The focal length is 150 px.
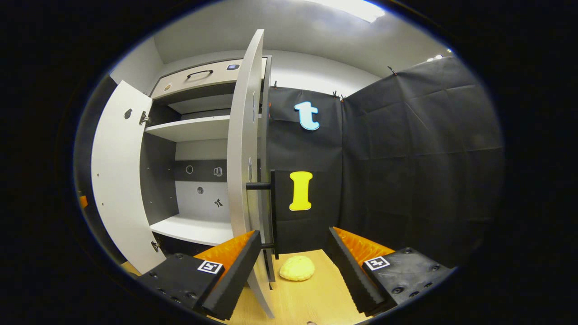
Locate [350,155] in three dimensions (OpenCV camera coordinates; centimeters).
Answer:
(45.9, -9.4, 102.2)

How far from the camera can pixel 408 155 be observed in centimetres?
58.7

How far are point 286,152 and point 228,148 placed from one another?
0.90 metres

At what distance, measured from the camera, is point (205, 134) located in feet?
1.76

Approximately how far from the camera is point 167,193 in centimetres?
51.1

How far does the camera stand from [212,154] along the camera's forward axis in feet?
2.04

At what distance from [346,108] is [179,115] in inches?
48.69

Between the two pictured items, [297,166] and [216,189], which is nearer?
[216,189]

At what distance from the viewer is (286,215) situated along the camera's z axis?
1002 millimetres

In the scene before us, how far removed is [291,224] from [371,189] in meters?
0.64

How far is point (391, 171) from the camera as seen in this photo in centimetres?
69.4

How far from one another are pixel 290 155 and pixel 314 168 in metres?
0.21

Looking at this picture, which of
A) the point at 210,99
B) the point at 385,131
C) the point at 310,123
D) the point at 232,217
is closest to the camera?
the point at 232,217

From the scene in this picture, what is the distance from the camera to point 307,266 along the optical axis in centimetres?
58.4

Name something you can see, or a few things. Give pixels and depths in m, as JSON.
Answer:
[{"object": "black cloth wall", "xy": [406, 158], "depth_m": 0.599}]

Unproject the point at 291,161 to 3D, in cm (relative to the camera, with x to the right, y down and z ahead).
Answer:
(1.2, -3.8, 102.9)

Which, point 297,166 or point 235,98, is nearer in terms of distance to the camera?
point 235,98

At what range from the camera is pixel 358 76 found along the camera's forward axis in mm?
1299
